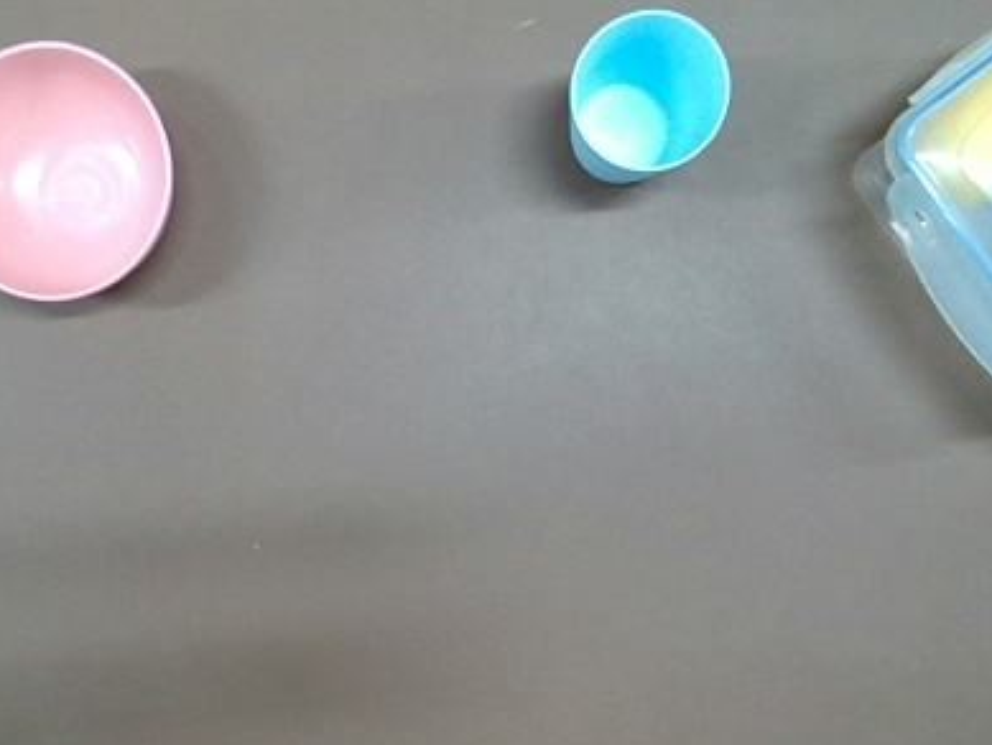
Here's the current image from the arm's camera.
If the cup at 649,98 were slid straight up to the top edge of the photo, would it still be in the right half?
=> yes
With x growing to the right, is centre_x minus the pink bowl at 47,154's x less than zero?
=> no
